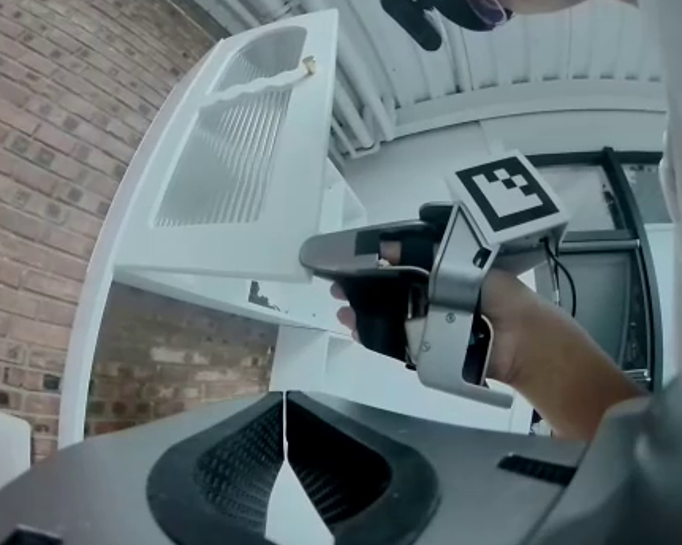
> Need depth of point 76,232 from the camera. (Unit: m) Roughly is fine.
0.35 m
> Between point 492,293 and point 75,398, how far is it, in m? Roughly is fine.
0.50 m
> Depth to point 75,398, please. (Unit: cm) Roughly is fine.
18 cm
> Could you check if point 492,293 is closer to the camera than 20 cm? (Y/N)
Y
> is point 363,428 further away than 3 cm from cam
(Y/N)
Y
